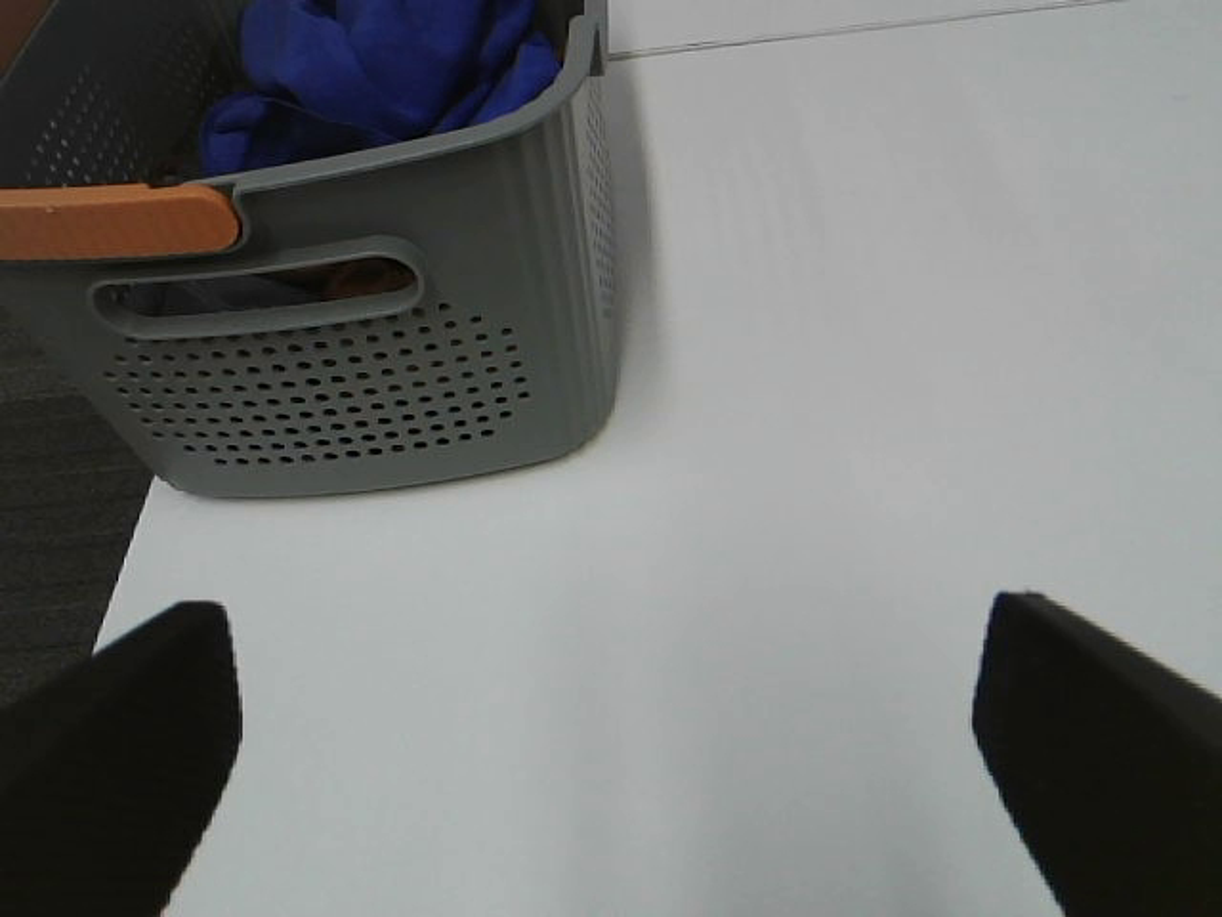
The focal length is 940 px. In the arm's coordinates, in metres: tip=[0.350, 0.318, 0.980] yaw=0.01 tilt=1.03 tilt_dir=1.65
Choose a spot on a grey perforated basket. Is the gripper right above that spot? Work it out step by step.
Grey perforated basket: pixel (382, 384)
Going straight down, the gripper lands: below the picture
Gap right in the picture ≈ -0.108 m
Gap up in the picture ≈ 0.201 m
Picture right, in the arm's axes = (cos(yaw), sin(yaw)) = (cos(0.01), sin(0.01)) = (1.000, 0.010)
Picture up, in the arm's axes = (-sin(yaw), cos(yaw)) = (-0.010, 1.000)
Move = gap right × picture right + gap up × picture up = -0.108 × (1.000, 0.010) + 0.201 × (-0.010, 1.000) = (-0.110, 0.200) m
Target = tip + move = (0.350, 0.318) + (-0.110, 0.200) = (0.240, 0.518) m
Length of the move = √((-0.110)² + 0.200²) = 0.228 m
Lined up (within 0.02 m)? 0.228 ≥ 0.02, so no
